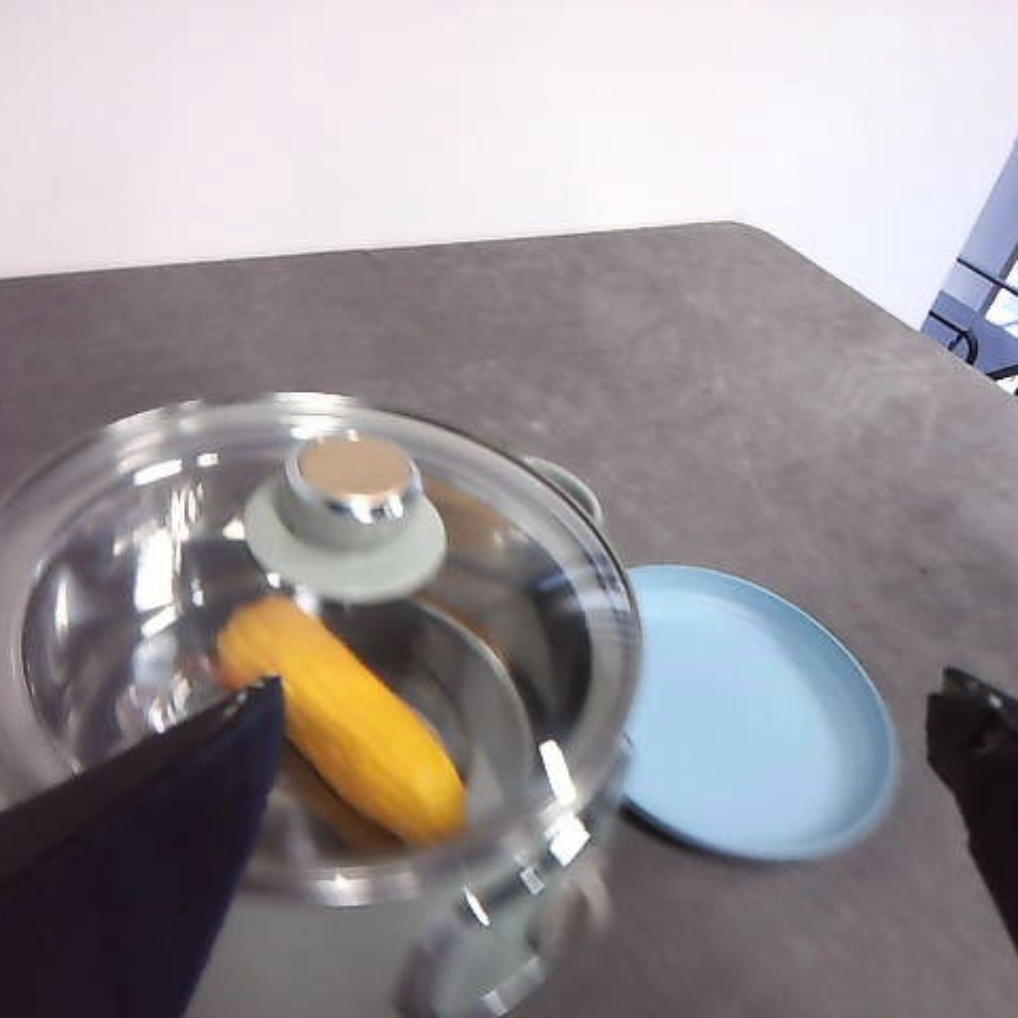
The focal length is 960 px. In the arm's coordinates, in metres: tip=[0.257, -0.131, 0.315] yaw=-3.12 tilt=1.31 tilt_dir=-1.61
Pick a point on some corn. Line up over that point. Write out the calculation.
Corn: at (340, 720)
Spot straight below the gripper: below the image
Offset right in the image ≈ -0.060 m
Offset up in the image ≈ 0.170 m
Image right, in the arm's axes = (cos(yaw), sin(yaw)) = (cos(-3.12), sin(-3.12)) = (-1.000, -0.022)
Image up, in the arm's axes = (-sin(yaw), cos(yaw)) = (0.022, -1.000)
Move = offset right · image right + offset up · image up = -0.060 · (-1.000, -0.022) + 0.170 · (0.022, -1.000) = (0.064, -0.169) m
New position = tip + move = (0.257, -0.131) + (0.064, -0.169) = (0.321, -0.300) m
Distance to move = √(0.064² + (-0.169)²) = 0.181 m
Already lined up (within 0.02 m)? 0.181 ≥ 0.02, so no
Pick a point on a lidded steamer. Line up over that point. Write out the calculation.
Lidded steamer: at (350, 522)
Spot straight below the gripper: below the image
Offset right in the image ≈ -0.063 m
Offset up in the image ≈ 0.167 m
Image right, in the arm's axes = (cos(yaw), sin(yaw)) = (cos(-3.12), sin(-3.12)) = (-1.000, -0.022)
Image up, in the arm's axes = (-sin(yaw), cos(yaw)) = (0.022, -1.000)
Move = offset right · image right + offset up · image up = -0.063 · (-1.000, -0.022) + 0.167 · (0.022, -1.000) = (0.067, -0.166) m
New position = tip + move = (0.257, -0.131) + (0.067, -0.166) = (0.324, -0.297) m
Distance to move = √(0.067² + (-0.166)²) = 0.179 m
Already lined up (within 0.02 m)? 0.179 ≥ 0.02, so no
